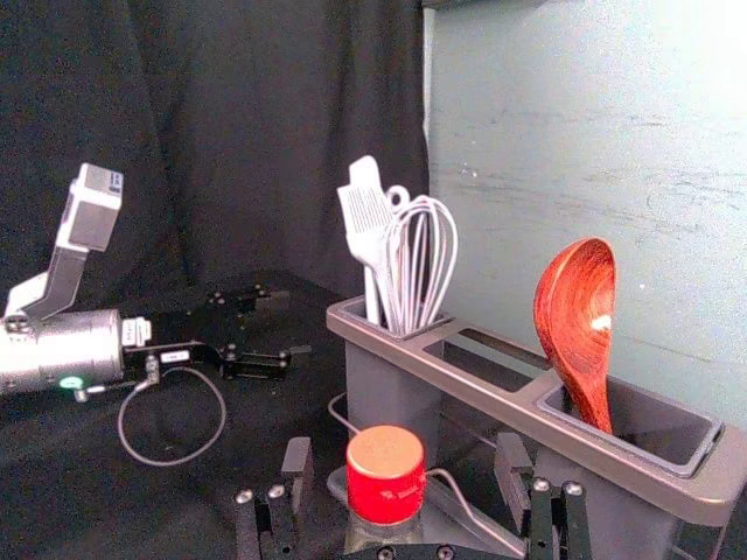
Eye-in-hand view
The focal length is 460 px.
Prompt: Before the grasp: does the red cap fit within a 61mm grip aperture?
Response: yep

